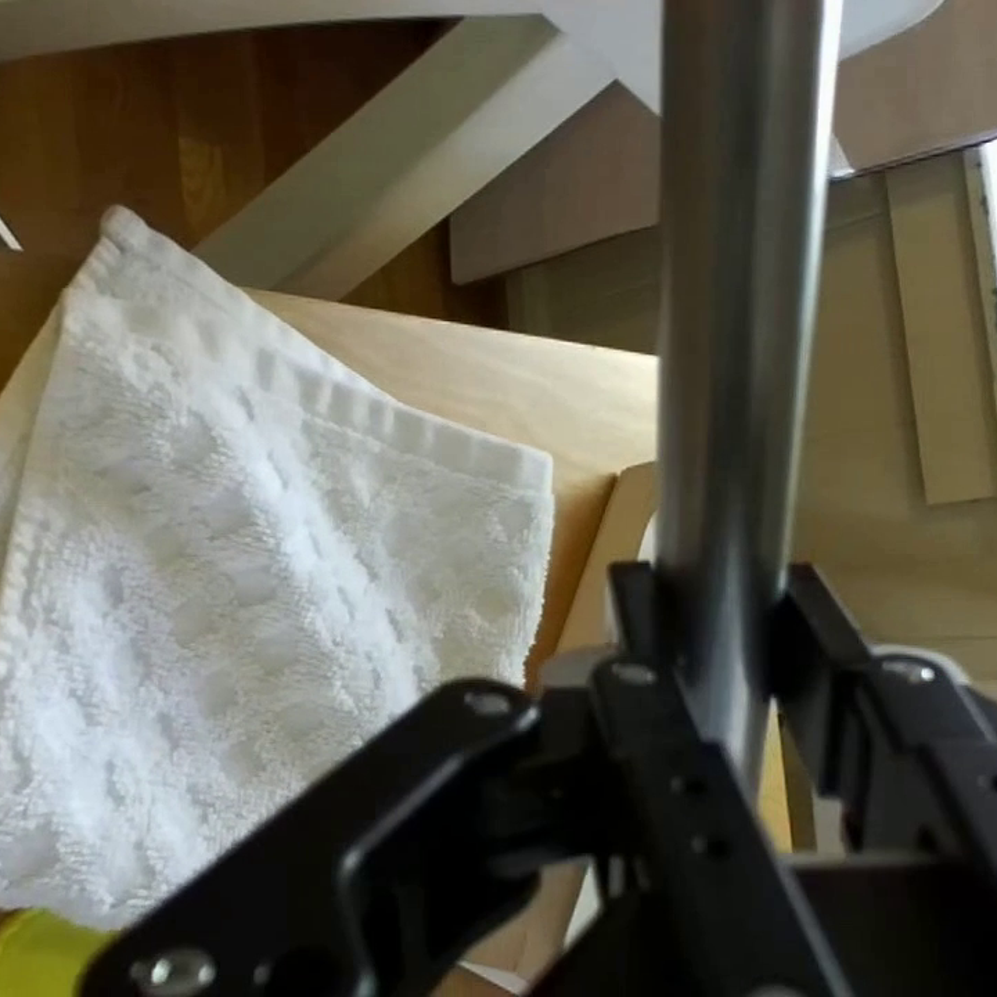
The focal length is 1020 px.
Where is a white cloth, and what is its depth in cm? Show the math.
Position in the image: (231, 551)
Edges: (45, 907), (354, 376)
Size in pixels = √((354 − 45)² + (907 − 376)²) = 614 px
Physical size ≈ 14.4 cm
Distance from the camera = focal length × physical size ÷ size in pixels = 1020 × 14.4 ÷ 614 = 23.9 cm
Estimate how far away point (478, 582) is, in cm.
29.6
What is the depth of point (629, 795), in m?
0.100
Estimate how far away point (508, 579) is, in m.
0.301
